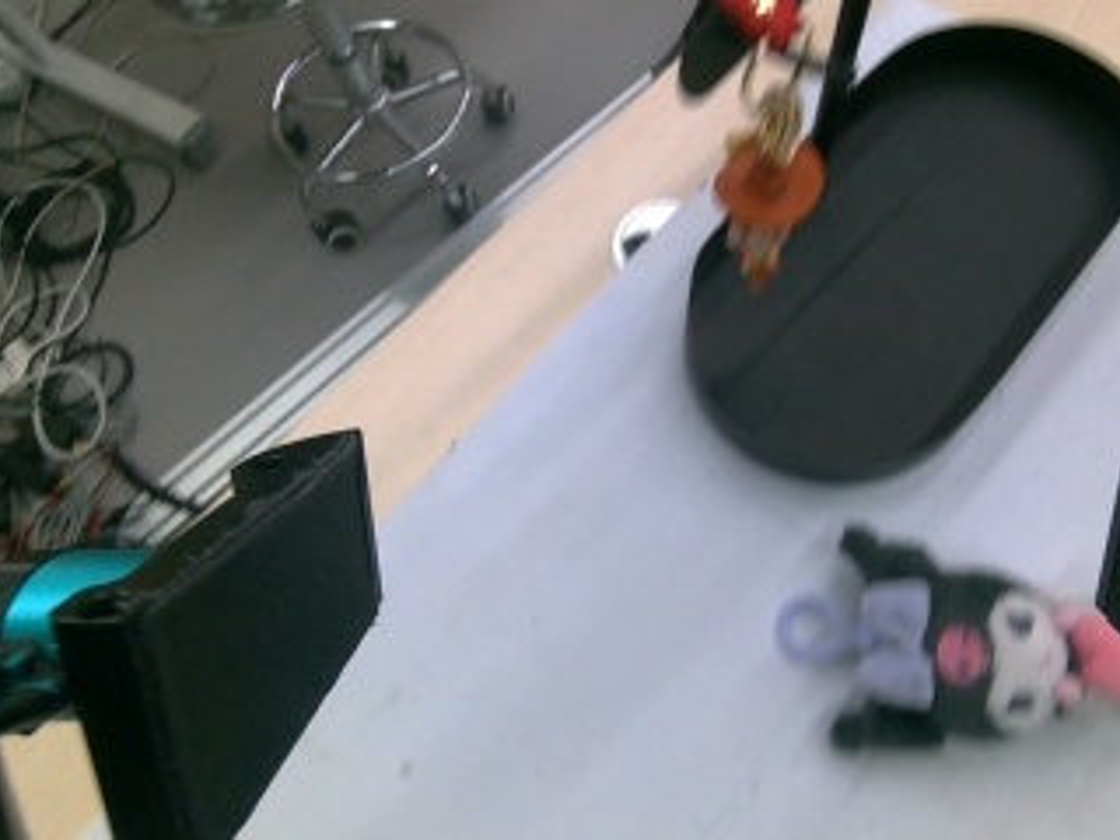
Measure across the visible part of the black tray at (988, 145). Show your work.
True span ≈ 14.3 cm
Edge pixels: (831, 170), (1018, 349)
Span in the image = sqrt((1018 - 831)^2 + (349 - 170)^2) = 259 px
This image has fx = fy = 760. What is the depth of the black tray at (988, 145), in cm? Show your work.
Depth = focal length * true span / span in the image = 760 * 14.3 / 259 = 42.0 cm
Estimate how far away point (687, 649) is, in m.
0.34
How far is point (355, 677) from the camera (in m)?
0.34
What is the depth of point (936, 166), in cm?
43.0
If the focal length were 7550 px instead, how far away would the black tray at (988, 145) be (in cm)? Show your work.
Depth = focal length * true span / span in the image = 7550 * 14.3 / 259 = 416.9 cm
